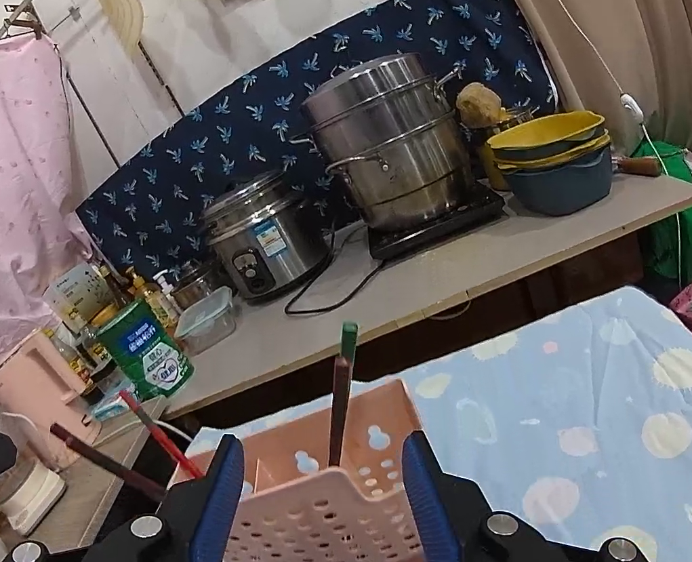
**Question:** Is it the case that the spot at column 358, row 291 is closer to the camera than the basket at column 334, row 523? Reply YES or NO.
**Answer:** NO.

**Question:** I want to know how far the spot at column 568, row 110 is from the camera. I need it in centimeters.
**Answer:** About 89.3cm.

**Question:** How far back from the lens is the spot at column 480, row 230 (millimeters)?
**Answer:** About 772mm.

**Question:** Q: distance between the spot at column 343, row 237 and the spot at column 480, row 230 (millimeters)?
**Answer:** About 470mm.

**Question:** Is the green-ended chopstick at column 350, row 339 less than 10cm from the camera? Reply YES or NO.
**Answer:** NO.

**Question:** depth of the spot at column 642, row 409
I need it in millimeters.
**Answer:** About 298mm.

